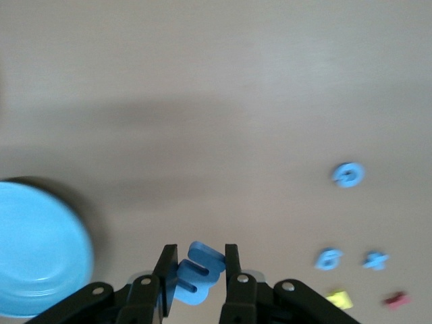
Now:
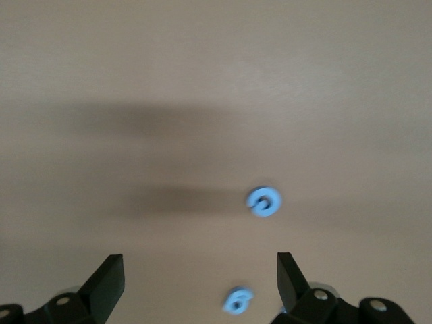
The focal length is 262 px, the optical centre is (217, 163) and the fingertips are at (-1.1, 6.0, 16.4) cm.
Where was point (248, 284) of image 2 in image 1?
[335, 245]
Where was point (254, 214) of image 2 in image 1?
[340, 186]
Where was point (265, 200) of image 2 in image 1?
[350, 174]
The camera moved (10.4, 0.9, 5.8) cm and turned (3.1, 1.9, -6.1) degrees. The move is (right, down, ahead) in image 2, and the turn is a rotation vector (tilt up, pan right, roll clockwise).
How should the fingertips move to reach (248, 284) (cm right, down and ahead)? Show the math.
In image 1: (335, 245)
Lens distortion: small
Corrected for the turn = (335, 245) rotated by (-3.1, -1.9, 6.1) degrees = (317, 271)
Shift in x = 317 - 248 = 69 px
Pixels from centre = 317 - 217 = 100 px
Depth = (focal length * move right - pixels from centre * move ahead) / shift = (262 * 10.4 - 100 * 5.8) / 69 = (2724.8 - 580) / 69 = 2144.8 / 69 = 31.1 cm
Right of the camera ≈ 3.6 cm
Down from the camera ≈ 14.5 cm
Offset = (right, down, depth) - fingertips = (3.6, 14.5, 31.1) - (-1.1, 6.0, 16.4) = (4.7, 8.5, 14.7) cm
Would closing now pinch that exact spot? no
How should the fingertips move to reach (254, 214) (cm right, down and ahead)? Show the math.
In image 1: (340, 186)
Lens distortion: small
Corrected for the turn = (340, 186) rotated by (-3.1, -1.9, 6.1) degrees = (327, 212)
Shift in x = 327 - 254 = 73 px
Pixels from centre = 327 - 217 = 110 px
Depth = (focal length * move right - pixels from centre * move ahead) / shift = (262 * 10.4 - 110 * 5.8) / 73 = (2724.8 - 638) / 73 = 2086.8 / 73 = 28.6 cm
Right of the camera = (x - centre x) * depth / focal length = (254 - 217) * 28.6 / 262 = 4.0 cm
Down from the camera = (y - centre y) * depth / focal length = (214 - 163) * 28.6 / 262 = 5.6 cm
Offset = (right, down, depth) - fingertips = (4.0, 5.6, 28.6) - (-1.1, 6.0, 16.4) = (5.1, -0.4, 12.2) cm
Would closing now pinch that exact spot? no
